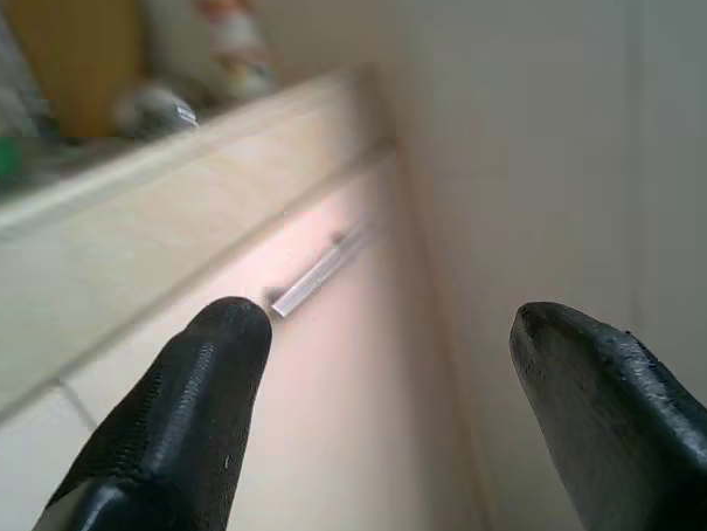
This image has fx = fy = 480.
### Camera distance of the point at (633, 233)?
About 41.9 cm

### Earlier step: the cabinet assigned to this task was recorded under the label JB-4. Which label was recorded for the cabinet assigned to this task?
The recorded label for the cabinet was JB-4.

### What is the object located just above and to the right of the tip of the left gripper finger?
It is a slim, straight metal handle mounted on a pale panel.

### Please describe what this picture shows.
The picture shows two black gripper fingers in front of a pale panel with a slim metal handle, below a light-coloured ledge holding several blurred items, with a pale wall on the right.

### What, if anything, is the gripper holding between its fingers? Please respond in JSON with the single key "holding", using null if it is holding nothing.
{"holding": null}

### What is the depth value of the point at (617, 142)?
About 38.3 cm

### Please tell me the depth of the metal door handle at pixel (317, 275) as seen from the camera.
About 35.3 cm

